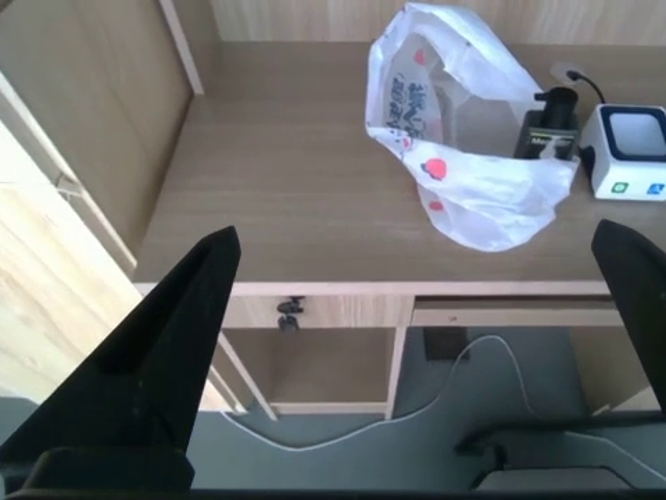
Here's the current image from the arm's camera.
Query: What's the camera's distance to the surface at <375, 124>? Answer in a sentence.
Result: The distance from the camera to the surface at <375, 124> is 0.548 metres.
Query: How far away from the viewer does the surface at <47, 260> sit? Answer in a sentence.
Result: Looking through the camera, the surface at <47, 260> is about 0.584 metres away.
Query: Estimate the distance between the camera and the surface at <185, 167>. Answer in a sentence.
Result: In this image, the depth of the surface at <185, 167> is roughly 0.631 metres.
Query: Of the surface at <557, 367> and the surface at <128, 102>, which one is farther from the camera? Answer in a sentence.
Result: Of the surface at <128, 102> and the surface at <557, 367>, the one sitting further away is the surface at <557, 367>.
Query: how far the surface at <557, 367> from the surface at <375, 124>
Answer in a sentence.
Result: The Euclidean distance from the surface at <557, 367> to the surface at <375, 124> measures 0.941 metres.
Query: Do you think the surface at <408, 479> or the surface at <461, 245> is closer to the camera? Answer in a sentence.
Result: Measured from the camera, the closer of the surface at <408, 479> and the surface at <461, 245> is the surface at <461, 245>.
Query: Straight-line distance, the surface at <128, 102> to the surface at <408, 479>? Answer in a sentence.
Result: A string stretched from the surface at <128, 102> to the surface at <408, 479> would measure 0.942 metres.
